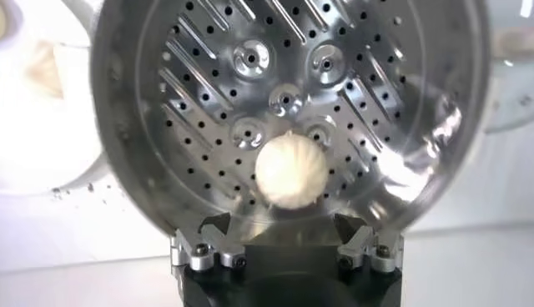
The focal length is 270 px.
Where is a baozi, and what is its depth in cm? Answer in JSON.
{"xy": [290, 172], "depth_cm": 26.0}
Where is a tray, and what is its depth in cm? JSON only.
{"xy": [284, 84], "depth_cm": 27.1}
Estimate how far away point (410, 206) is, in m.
0.268
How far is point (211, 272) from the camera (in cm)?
14.2
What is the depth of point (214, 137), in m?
0.283
